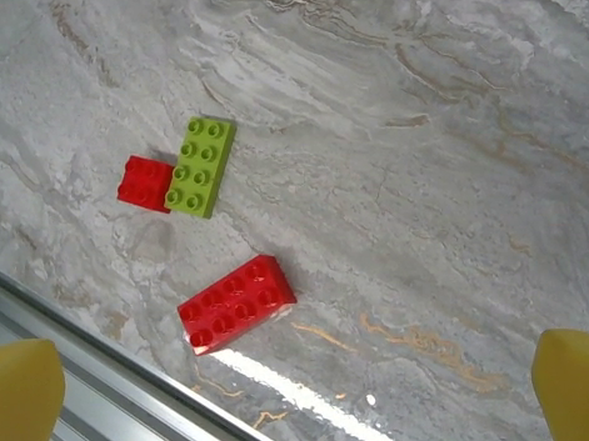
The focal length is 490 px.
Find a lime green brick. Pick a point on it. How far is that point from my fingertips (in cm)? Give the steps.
Where the fingertips would meet: at (297, 358), depth ≈ 9.3 cm
Lime green brick: at (205, 149), depth ≈ 31.4 cm
Forward = object depth - fingertip depth = 31.4 - 9.3 = 22.1 cm
Right of the fingertips ≈ -5.6 cm
Down from the fingertips ≈ -5.1 cm
Distance = sqrt(forward^2 + right^2 + down^2) = sqrt(22.1^2 + (-5.6)^2 + (-5.1)^2) = 23.4 cm
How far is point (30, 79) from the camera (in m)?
0.411
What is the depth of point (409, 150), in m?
0.278
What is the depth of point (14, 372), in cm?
7.9
